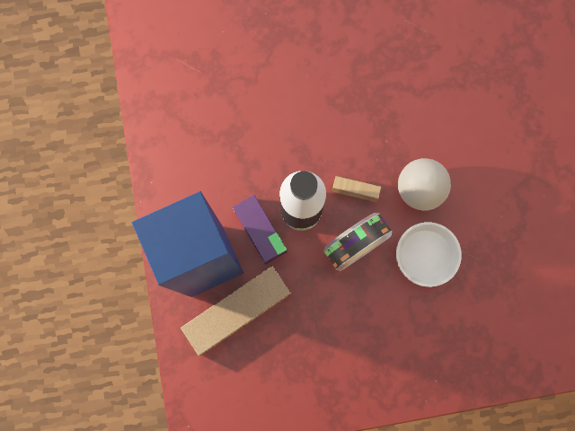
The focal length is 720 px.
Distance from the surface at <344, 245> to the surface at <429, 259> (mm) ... 139 mm
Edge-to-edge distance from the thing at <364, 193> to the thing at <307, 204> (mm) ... 21 mm
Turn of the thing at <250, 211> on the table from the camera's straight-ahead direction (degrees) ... 30°
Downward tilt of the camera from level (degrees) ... 81°
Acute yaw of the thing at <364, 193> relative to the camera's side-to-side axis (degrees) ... 14°
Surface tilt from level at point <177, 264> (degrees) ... 0°
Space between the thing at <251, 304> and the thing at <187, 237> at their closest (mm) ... 15 mm
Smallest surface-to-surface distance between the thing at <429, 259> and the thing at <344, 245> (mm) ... 17 mm
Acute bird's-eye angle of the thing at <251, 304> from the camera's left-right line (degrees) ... 34°
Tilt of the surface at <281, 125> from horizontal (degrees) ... 0°
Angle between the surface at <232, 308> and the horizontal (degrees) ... 0°
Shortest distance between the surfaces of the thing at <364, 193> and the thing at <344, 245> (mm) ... 25 mm
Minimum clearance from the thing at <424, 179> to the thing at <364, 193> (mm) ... 21 mm
